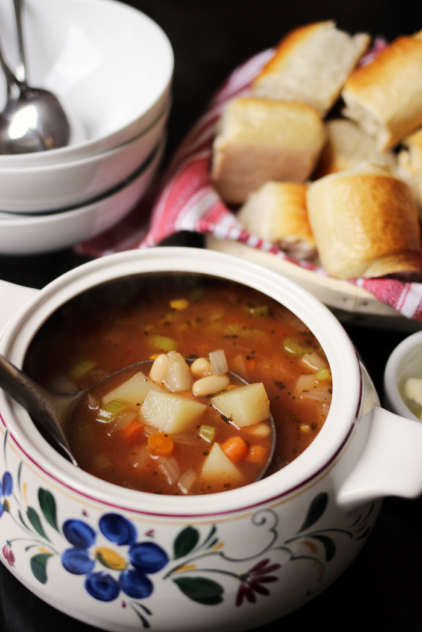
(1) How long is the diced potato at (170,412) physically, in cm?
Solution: 2.7cm
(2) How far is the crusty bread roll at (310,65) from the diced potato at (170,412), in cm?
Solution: 33.8cm
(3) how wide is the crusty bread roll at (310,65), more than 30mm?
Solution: Yep
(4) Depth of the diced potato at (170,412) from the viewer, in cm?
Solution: 38.5cm
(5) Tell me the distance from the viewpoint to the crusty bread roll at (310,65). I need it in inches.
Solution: 24.5in
